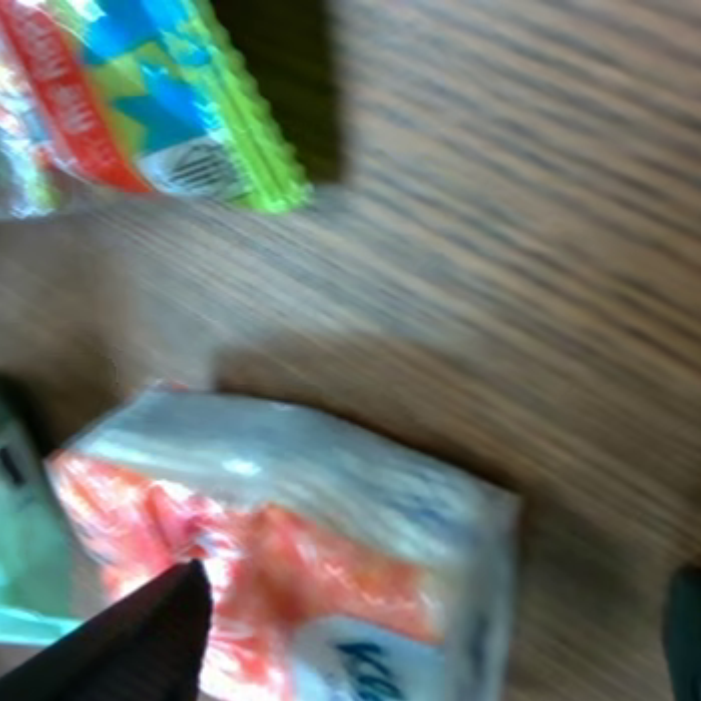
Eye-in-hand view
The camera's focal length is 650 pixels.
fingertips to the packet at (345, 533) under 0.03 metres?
yes

